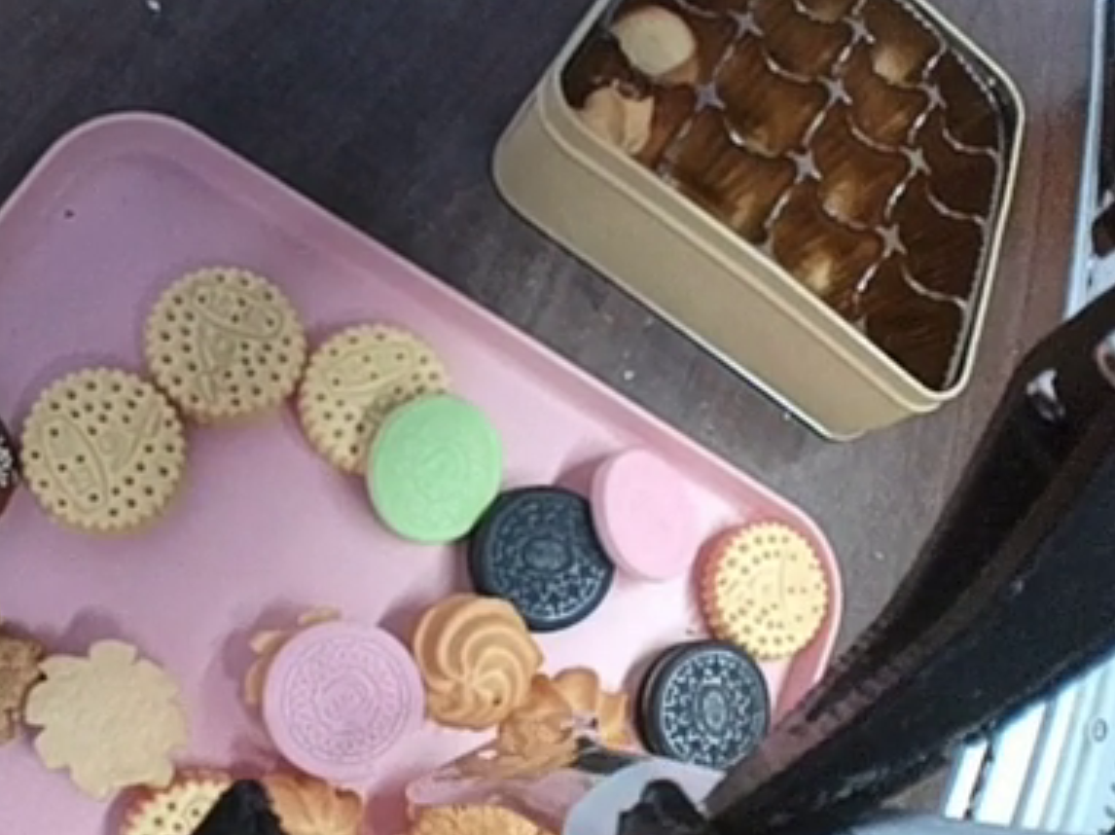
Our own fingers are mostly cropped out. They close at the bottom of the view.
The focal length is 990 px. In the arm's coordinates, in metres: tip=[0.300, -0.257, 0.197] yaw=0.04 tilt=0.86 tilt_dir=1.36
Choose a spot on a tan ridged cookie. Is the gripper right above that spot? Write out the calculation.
Tan ridged cookie: at (100, 442)
Spot straight below the gripper: (277, 753)
Offset right in the image ≈ -0.055 m
Offset up in the image ≈ 0.082 m
Image right, in the arm's axes = (cos(yaw), sin(yaw)) = (cos(0.04), sin(0.04)) = (0.999, 0.040)
Image up, in the arm's axes = (-sin(yaw), cos(yaw)) = (-0.040, 0.999)
Move = offset right * image right + offset up * image up = -0.055 * (0.999, 0.040) + 0.082 * (-0.040, 0.999) = (-0.058, 0.080) m
New position = tip + move = (0.300, -0.257) + (-0.058, 0.080) = (0.242, -0.177) m
Distance to move = sqrt((-0.058)^2 + 0.080^2) = 0.099 m
Lined up (within 0.02 m)? 0.099 >= 0.02, so no
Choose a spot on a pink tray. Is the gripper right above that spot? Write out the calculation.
Pink tray: at (138, 199)
Spot straight below the gripper: (277, 753)
Offset right in the image ≈ -0.055 m
Offset up in the image ≈ 0.163 m
Image right, in the arm's axes = (cos(yaw), sin(yaw)) = (cos(0.04), sin(0.04)) = (0.999, 0.040)
Image up, in the arm's axes = (-sin(yaw), cos(yaw)) = (-0.040, 0.999)
Move = offset right * image right + offset up * image up = -0.055 * (0.999, 0.040) + 0.163 * (-0.040, 0.999) = (-0.061, 0.161) m
New position = tip + move = (0.300, -0.257) + (-0.061, 0.161) = (0.239, -0.096) m
Distance to move = sqrt((-0.061)^2 + 0.161^2) = 0.172 m
Lined up (within 0.02 m)? 0.172 >= 0.02, so no
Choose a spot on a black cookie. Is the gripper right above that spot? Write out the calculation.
Black cookie: at (541, 559)
Spot straight below the gripper: (277, 753)
Offset right in the image ≈ 0.076 m
Offset up in the image ≈ 0.058 m
Image right, in the arm's axes = (cos(yaw), sin(yaw)) = (cos(0.04), sin(0.04)) = (0.999, 0.040)
Image up, in the arm's axes = (-sin(yaw), cos(yaw)) = (-0.040, 0.999)
Move = offset right * image right + offset up * image up = 0.076 * (0.999, 0.040) + 0.058 * (-0.040, 0.999) = (0.074, 0.061) m
New position = tip + move = (0.300, -0.257) + (0.074, 0.061) = (0.374, -0.196) m
Distance to move = sqrt(0.074^2 + 0.061^2) = 0.096 m
Lined up (within 0.02 m)? 0.096 >= 0.02, so no
